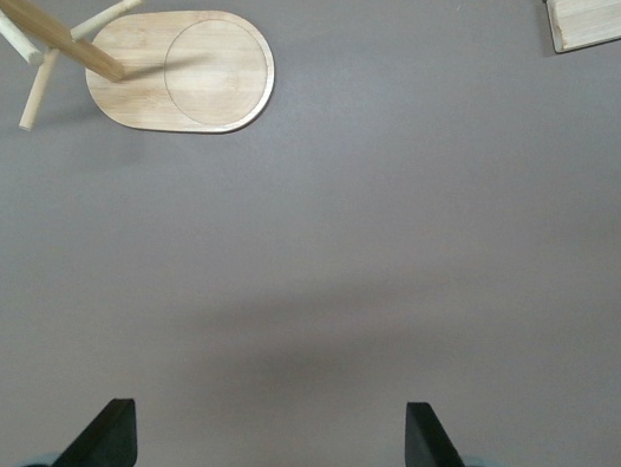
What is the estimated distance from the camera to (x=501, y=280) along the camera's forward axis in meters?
0.56

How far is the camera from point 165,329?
56.7 centimetres

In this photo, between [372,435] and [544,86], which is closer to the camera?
[544,86]

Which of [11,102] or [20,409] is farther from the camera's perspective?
[20,409]

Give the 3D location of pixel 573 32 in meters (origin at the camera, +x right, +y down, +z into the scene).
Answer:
(0.297, -0.227, 0.521)

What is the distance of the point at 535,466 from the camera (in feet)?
1.94

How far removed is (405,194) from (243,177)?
0.639 feet

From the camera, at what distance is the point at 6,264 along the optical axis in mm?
555

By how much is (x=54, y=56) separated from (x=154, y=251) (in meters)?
0.24

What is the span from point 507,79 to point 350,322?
13.49 inches

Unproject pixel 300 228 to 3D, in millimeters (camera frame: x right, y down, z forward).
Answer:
(-12, -6, 555)

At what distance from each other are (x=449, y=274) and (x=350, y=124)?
218mm

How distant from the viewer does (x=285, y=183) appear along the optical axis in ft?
1.80

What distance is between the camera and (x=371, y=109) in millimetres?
540

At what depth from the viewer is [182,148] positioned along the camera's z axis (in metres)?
0.54

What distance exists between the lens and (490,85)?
0.54m

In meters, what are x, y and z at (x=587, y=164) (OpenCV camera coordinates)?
(0.331, -0.082, 0.550)

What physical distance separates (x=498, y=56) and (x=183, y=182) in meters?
0.40

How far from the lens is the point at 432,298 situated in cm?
56.6

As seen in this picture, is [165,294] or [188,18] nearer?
[188,18]

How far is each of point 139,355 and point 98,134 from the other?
27.6 centimetres
